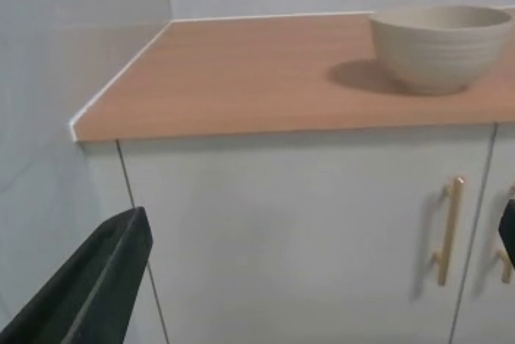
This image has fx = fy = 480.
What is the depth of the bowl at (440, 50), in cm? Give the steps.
Actual size ≈ 12.6 cm
Opposite edges: (375, 50), (502, 50)
Apparent size = 502 - 375 = 127 px
Distance = focal length · actual size / apparent size = 480 · 12.6 / 127 = 47.6 cm
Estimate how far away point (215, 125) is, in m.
0.47
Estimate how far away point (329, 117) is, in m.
0.47
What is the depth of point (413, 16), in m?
0.56
